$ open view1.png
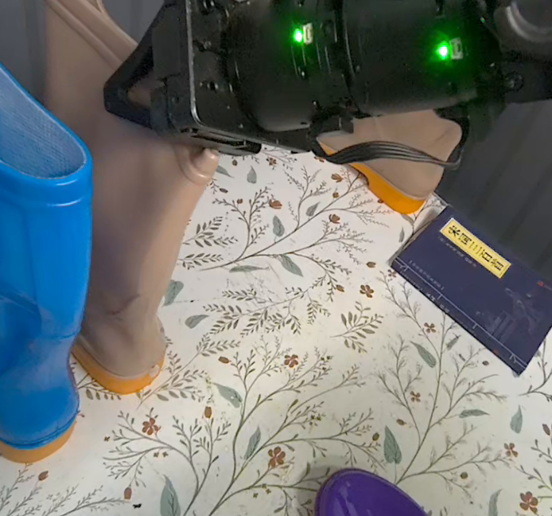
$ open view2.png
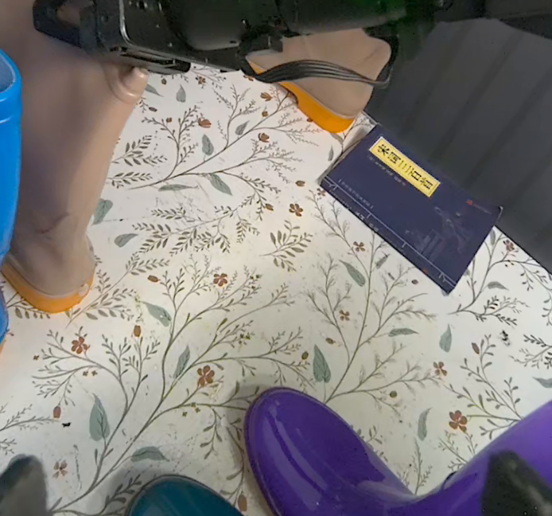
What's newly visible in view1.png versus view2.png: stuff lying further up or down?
up
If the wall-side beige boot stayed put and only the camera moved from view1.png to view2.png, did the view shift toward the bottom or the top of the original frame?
the bottom
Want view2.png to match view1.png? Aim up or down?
up
